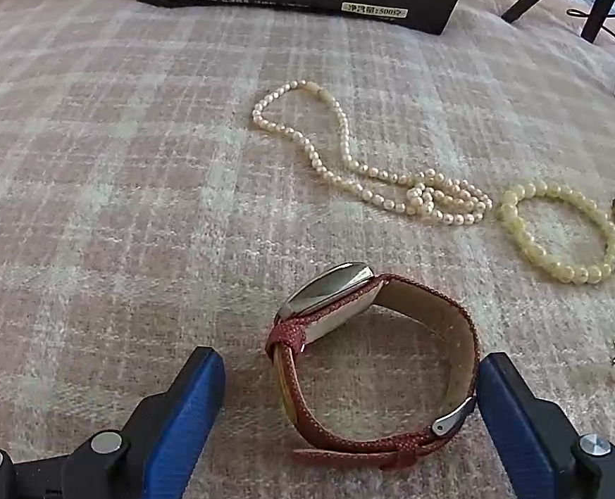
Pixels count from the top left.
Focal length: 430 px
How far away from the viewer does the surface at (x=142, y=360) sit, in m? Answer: 0.120 m
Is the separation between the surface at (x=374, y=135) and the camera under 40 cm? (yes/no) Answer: yes
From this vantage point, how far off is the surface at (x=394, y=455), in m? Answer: 0.099 m
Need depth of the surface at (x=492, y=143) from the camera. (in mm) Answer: 201 mm
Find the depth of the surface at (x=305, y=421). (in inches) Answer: 4.0 in
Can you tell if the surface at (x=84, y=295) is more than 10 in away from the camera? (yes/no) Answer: no
